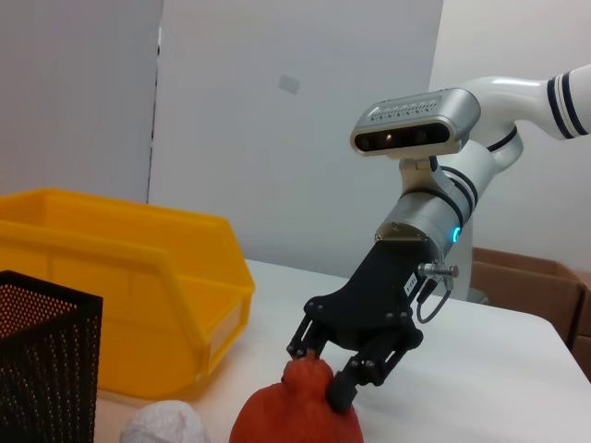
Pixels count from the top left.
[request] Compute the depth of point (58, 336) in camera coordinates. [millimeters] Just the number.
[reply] 287
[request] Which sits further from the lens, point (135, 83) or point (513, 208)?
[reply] point (513, 208)
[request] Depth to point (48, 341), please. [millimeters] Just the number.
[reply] 281
